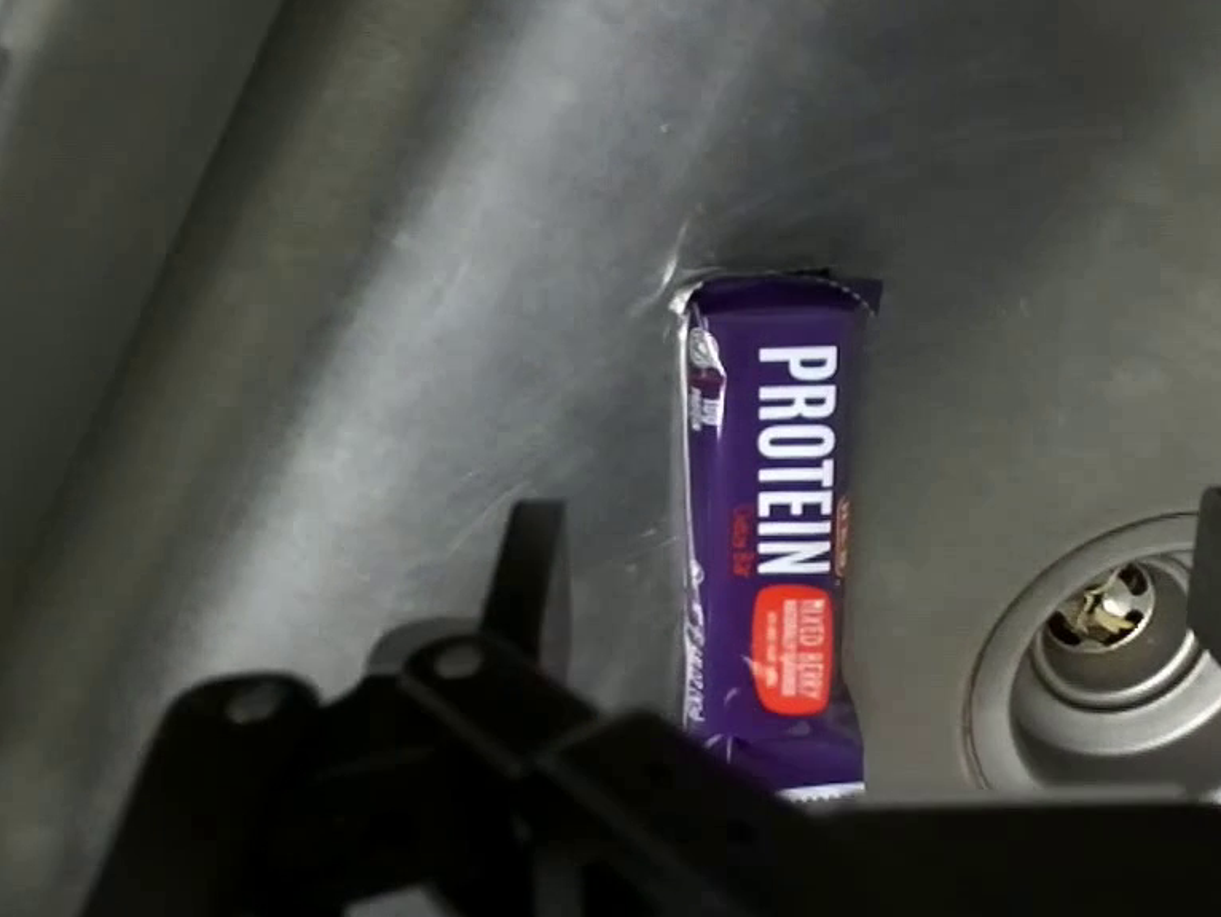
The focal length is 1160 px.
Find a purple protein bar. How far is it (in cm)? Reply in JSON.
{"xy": [773, 326], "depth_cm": 25.6}
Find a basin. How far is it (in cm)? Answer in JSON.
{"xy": [1205, 106], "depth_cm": 26.4}
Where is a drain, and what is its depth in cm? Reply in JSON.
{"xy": [1107, 704], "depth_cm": 33.7}
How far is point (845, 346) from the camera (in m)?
0.26
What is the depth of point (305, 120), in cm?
23.9
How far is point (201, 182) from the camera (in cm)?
23.1
